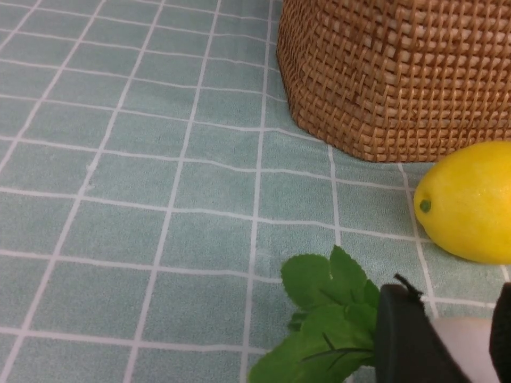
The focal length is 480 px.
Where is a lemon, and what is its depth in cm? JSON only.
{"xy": [496, 202], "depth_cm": 22.9}
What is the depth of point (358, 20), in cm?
26.9
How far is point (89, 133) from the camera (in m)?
0.299
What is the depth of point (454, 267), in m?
0.268
